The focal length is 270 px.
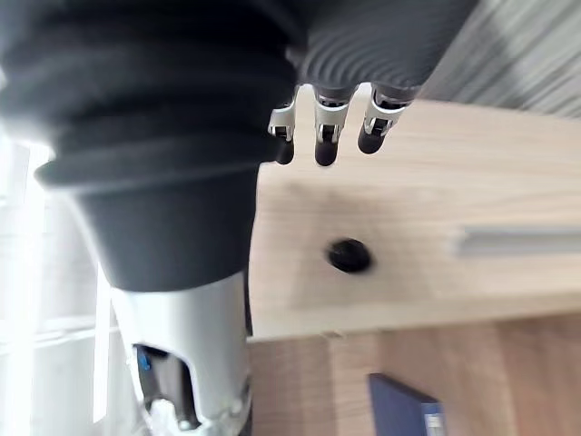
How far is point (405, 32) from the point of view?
0.067 meters

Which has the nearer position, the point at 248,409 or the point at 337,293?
the point at 248,409

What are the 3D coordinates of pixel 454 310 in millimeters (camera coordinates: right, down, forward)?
(76, 36, 121)

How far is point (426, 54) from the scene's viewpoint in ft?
0.248

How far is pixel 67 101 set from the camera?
1.85 inches

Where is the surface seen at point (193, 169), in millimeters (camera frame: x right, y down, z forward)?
(-17, -11, 51)

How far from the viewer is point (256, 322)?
0.145 m

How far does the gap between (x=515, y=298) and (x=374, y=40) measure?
13.3cm

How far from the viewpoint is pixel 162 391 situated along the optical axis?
2.27 inches

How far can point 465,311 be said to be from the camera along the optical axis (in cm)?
12.2

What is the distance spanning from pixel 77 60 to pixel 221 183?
0.030 metres

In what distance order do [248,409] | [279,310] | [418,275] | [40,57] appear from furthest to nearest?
[279,310], [418,275], [248,409], [40,57]

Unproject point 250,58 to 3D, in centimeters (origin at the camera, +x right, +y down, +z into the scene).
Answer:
(-0.6, -3.3, 5.3)

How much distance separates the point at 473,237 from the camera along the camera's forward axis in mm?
139

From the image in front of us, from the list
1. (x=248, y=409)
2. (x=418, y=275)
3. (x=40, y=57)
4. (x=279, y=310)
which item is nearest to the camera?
(x=40, y=57)

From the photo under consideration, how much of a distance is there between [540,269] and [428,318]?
73 millimetres

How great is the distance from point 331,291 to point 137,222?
0.411ft

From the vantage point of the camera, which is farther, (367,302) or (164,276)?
(367,302)

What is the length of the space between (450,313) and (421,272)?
0.021m

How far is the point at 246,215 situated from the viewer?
0.063m

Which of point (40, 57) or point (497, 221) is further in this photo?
point (497, 221)

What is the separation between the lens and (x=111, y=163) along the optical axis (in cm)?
4.9

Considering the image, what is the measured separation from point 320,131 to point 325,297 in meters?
0.094
